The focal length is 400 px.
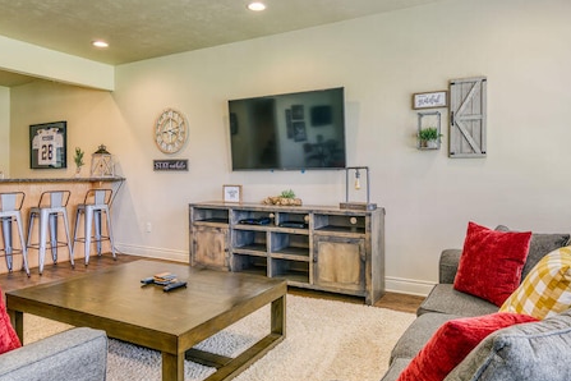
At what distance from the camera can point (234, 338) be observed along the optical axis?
2.78 meters

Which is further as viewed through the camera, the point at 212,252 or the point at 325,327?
the point at 212,252

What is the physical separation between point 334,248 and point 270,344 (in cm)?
129

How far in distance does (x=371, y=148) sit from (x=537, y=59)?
1557 mm

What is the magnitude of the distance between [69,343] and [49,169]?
625 centimetres

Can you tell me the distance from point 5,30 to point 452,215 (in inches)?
191

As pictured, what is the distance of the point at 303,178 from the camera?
14.3 ft

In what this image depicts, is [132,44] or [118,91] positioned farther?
[118,91]

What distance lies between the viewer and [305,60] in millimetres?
4257

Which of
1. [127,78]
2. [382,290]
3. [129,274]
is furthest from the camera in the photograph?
[127,78]

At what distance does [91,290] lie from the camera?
249 centimetres

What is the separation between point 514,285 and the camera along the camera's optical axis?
2.10 m

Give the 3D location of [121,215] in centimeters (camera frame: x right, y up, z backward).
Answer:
(-228, -34, -572)

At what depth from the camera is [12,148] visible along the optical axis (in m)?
7.03

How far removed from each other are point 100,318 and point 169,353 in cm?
45

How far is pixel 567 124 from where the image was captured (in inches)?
125

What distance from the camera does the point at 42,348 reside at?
115 centimetres

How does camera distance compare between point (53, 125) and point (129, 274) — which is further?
point (53, 125)

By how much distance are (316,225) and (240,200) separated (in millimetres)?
1206

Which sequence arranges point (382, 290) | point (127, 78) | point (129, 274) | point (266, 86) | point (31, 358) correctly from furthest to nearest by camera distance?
point (127, 78) → point (266, 86) → point (382, 290) → point (129, 274) → point (31, 358)

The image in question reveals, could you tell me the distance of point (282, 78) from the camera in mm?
4403

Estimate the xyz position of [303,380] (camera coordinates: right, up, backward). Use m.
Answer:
(0.10, -1.04, -2.24)

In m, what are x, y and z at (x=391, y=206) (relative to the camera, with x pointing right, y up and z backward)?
(1.02, -0.15, -3.88)
